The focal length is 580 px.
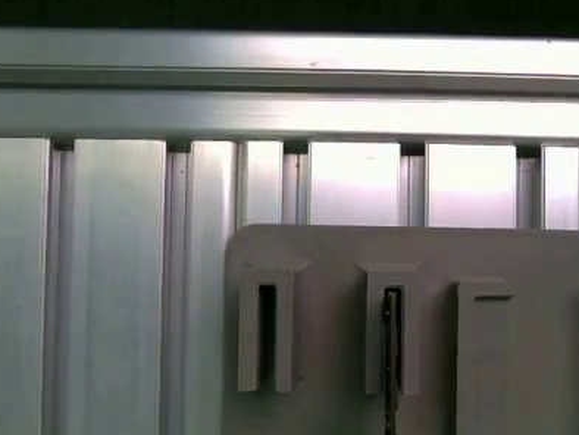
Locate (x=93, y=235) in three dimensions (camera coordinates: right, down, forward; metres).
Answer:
(-0.065, 0.006, 0.203)

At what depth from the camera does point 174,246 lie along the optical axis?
0.200 m

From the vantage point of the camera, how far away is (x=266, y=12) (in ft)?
3.410

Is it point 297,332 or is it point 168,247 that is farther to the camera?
point 168,247

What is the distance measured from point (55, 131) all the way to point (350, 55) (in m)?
0.103

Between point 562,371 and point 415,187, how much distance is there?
78mm

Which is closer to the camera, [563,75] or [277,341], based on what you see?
[277,341]

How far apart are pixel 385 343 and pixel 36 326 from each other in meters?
0.117

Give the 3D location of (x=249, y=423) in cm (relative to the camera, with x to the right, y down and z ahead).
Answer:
(-1.3, 6.7, 18.7)

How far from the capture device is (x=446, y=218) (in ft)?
0.629

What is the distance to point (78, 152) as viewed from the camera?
206 mm

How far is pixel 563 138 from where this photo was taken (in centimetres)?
19.2

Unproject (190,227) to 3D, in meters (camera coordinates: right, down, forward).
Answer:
(-0.033, 0.003, 0.201)

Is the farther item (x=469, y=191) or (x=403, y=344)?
(x=469, y=191)

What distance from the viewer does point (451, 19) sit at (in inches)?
39.86

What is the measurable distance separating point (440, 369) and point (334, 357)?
0.113 feet

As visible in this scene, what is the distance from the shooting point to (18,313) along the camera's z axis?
20.2cm

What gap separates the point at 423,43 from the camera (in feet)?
0.652

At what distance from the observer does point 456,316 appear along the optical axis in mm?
177

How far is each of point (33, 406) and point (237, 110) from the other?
0.120 metres
